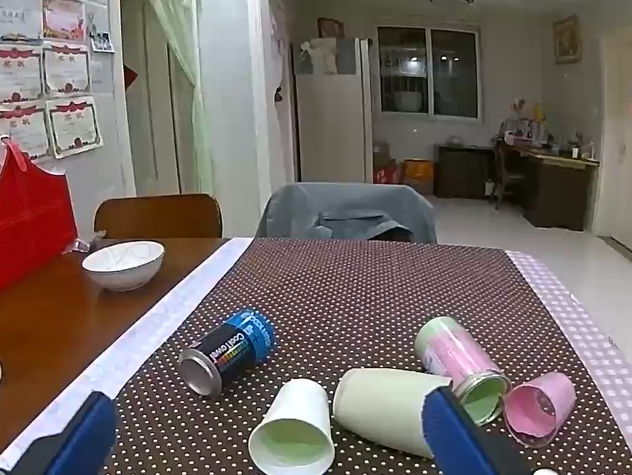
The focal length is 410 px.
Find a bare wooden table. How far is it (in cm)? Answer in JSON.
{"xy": [51, 317], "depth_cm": 66.9}
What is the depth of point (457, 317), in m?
0.58
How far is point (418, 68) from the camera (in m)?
4.32
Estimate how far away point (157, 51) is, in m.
2.17
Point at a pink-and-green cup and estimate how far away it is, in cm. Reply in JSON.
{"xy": [461, 367], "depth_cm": 37.9}
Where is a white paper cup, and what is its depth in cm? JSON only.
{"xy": [294, 427], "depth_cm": 34.9}
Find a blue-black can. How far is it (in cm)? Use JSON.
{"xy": [228, 353], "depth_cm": 45.0}
